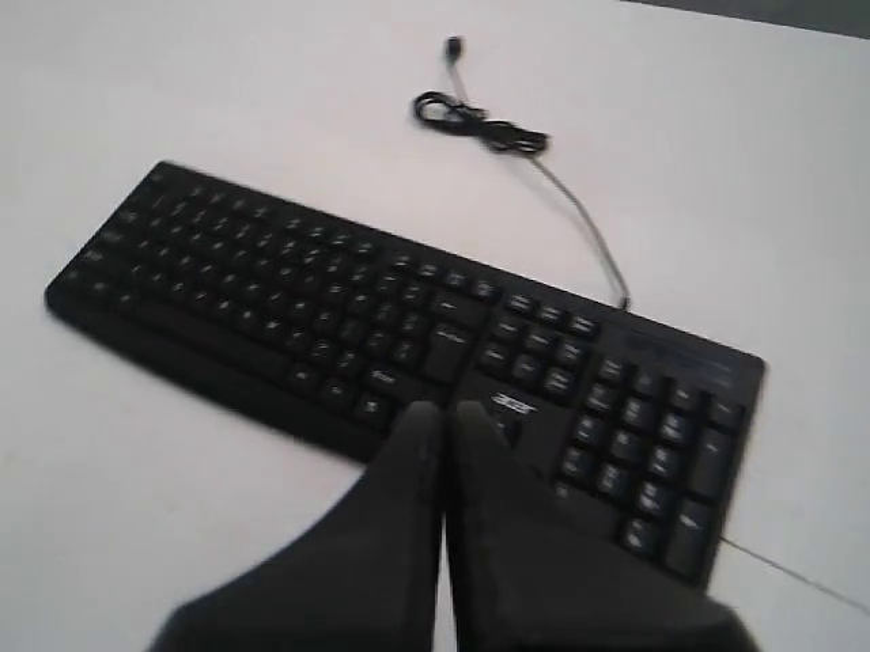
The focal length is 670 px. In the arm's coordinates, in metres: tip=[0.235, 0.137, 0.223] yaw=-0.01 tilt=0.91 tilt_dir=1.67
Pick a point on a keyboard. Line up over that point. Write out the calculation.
Keyboard: pixel (340, 313)
Spot straight below the gripper: (495, 627)
Error right in the picture ≈ -0.087 m
Error up in the picture ≈ 0.172 m
Picture right, in the arm's axes = (cos(yaw), sin(yaw)) = (cos(-0.01), sin(-0.01)) = (1.000, -0.010)
Picture up, in the arm's axes = (-sin(yaw), cos(yaw)) = (0.010, 1.000)
Move = error right × picture right + error up × picture up = -0.087 × (1.000, -0.010) + 0.172 × (0.010, 1.000) = (-0.085, 0.173) m
Target = tip + move = (0.235, 0.137) + (-0.085, 0.173) = (0.150, 0.310) m
Length of the move = √((-0.085)² + 0.173²) = 0.193 m
Already lined up (within 0.02 m)? 0.193 ≥ 0.02, so no
